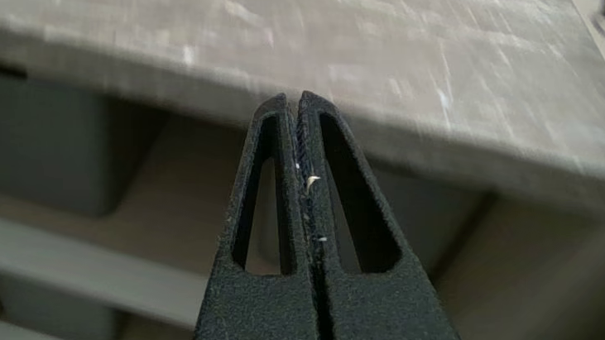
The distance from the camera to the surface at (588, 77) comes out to 18.0 inches.
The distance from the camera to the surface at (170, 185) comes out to 33.0 inches.
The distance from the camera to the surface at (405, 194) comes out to 25.1 inches.
